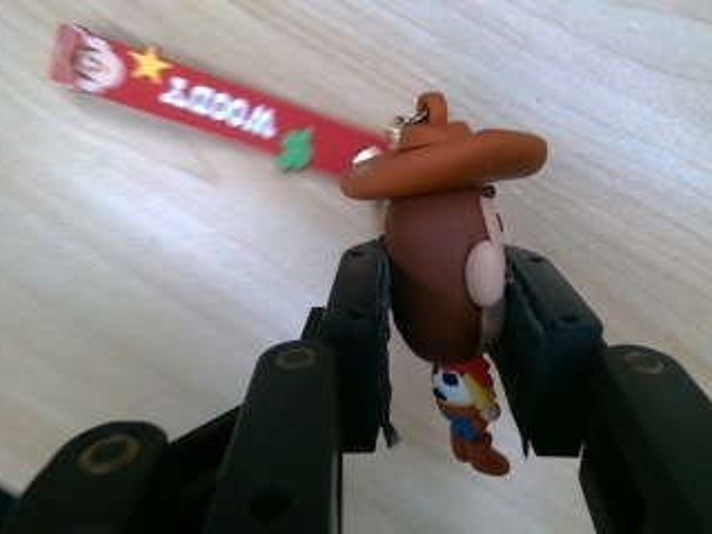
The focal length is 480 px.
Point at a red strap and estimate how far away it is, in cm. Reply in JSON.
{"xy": [210, 101], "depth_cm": 14.1}
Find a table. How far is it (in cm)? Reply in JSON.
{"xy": [710, 167], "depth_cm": 14.8}
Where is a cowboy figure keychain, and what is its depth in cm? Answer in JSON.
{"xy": [446, 279], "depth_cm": 9.2}
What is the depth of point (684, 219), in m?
0.150
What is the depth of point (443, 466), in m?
0.163
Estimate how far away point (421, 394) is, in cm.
16.0
